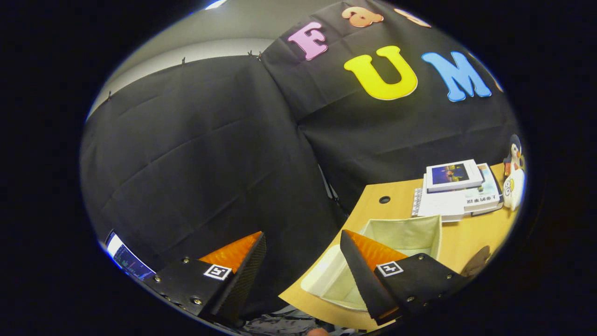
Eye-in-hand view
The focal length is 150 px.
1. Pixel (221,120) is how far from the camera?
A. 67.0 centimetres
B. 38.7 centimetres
A
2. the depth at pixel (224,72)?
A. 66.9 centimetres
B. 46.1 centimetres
A
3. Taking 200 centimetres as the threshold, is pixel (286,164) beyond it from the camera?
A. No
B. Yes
A
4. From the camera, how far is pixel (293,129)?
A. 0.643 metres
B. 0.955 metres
B
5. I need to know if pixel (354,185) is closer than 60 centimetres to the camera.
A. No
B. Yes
A
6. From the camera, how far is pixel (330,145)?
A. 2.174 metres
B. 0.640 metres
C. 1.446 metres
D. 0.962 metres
D
